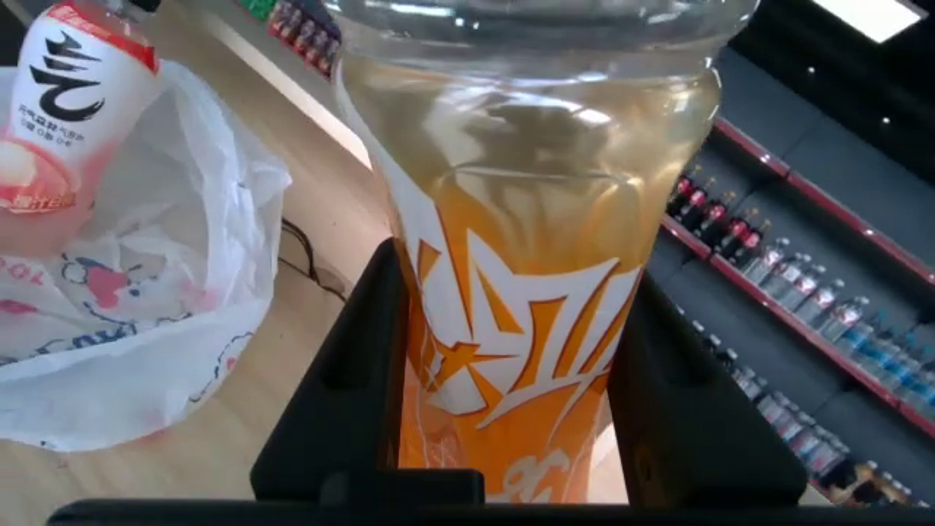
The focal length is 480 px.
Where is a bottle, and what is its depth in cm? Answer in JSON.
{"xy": [813, 309], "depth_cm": 179.5}
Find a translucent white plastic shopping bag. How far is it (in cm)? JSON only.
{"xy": [132, 314], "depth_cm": 35.3}
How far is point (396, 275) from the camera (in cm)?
10.3
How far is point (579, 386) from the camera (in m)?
0.096
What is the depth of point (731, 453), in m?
0.068
